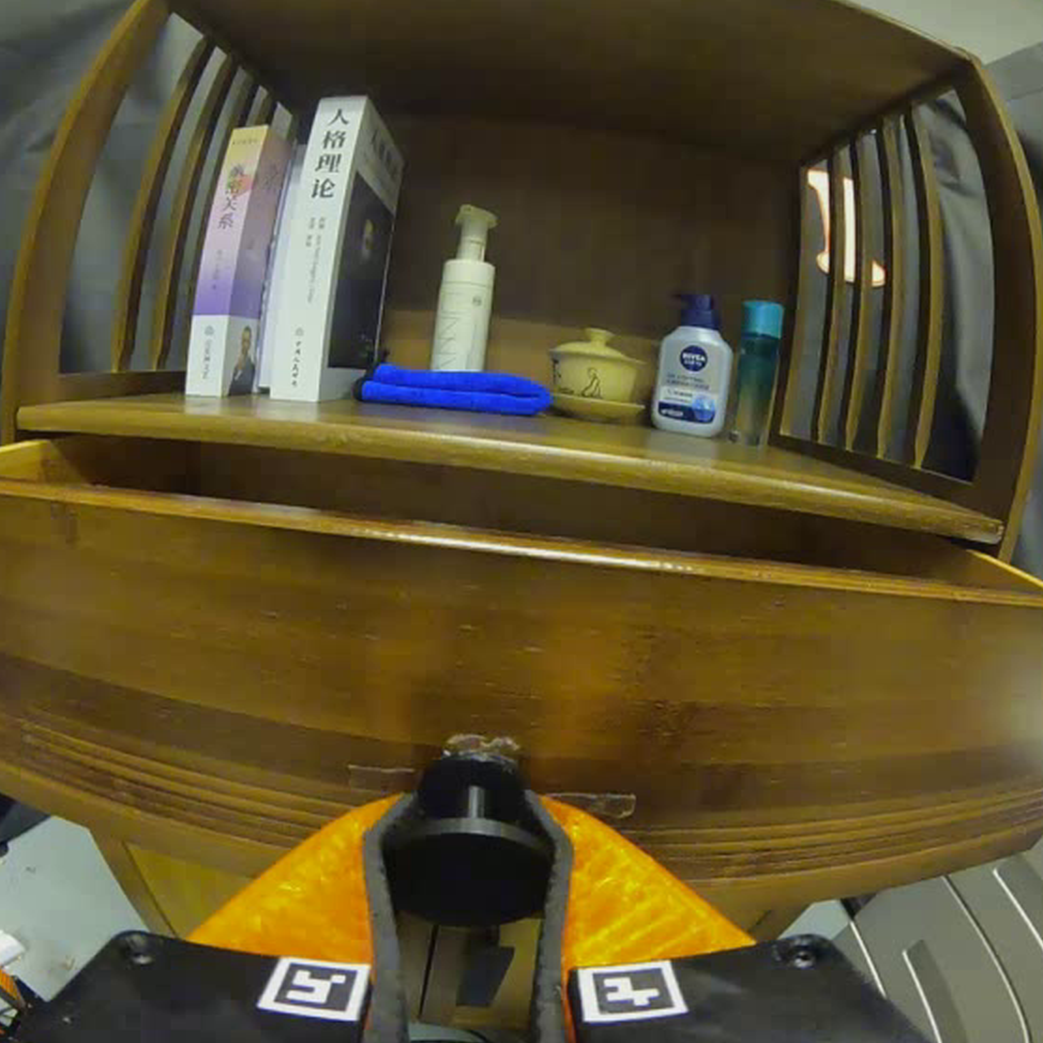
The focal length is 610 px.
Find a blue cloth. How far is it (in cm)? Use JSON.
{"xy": [475, 391], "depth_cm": 42.0}
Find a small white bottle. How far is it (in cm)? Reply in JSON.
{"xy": [466, 284], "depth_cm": 44.2}
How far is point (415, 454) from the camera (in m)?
0.245
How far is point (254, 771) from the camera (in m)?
0.150
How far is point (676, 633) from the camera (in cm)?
13.3
